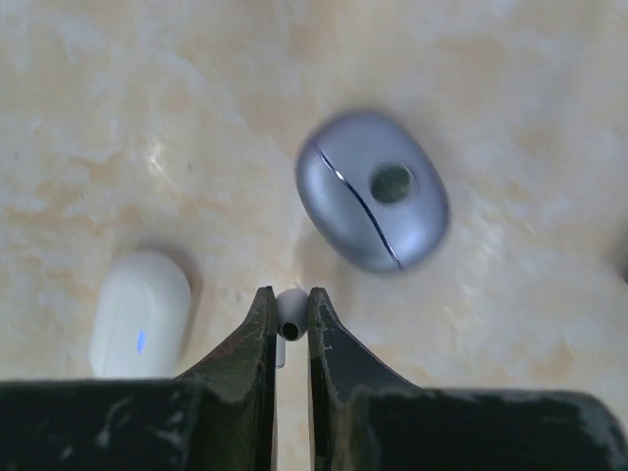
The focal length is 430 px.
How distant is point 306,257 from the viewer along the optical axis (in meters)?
0.18

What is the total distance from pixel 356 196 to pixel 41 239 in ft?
0.51

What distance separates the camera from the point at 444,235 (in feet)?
0.52

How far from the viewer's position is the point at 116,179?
7.47 inches

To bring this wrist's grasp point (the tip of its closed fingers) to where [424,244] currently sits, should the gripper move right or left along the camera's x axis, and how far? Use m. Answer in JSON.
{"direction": "right", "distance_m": 0.046}

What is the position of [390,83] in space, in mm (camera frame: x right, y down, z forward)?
(30, -59, 166)

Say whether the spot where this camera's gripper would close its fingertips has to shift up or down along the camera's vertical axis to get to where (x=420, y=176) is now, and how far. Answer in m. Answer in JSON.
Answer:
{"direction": "up", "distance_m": 0.042}

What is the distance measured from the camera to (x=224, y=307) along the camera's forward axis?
19.4 centimetres

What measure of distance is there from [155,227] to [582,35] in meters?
0.19

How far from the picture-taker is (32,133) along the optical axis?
0.19 m

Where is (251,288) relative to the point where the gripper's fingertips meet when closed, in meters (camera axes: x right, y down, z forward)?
(-0.022, 0.003, 0.042)

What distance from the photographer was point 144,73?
17.9cm

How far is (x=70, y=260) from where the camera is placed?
201 millimetres

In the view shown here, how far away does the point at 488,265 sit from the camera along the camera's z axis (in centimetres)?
17.5

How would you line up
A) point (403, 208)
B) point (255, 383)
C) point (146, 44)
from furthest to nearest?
point (146, 44) → point (403, 208) → point (255, 383)

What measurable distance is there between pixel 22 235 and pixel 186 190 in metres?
0.09

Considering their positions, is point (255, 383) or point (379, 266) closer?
point (255, 383)

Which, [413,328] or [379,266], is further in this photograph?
[413,328]

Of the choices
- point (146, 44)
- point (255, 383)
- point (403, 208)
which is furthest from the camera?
point (146, 44)

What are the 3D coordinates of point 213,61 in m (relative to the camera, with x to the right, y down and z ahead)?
(-0.041, -0.072, 0.174)

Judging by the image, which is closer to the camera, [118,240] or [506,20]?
[506,20]

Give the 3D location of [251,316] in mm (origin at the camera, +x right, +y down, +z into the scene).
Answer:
(-17, 22, 113)

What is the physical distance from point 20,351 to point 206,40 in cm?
18.2

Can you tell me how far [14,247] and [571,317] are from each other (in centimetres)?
25.6

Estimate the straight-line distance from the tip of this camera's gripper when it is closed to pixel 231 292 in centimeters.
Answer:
5.5

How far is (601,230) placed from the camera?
6.55 inches

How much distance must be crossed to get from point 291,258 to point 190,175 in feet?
0.19
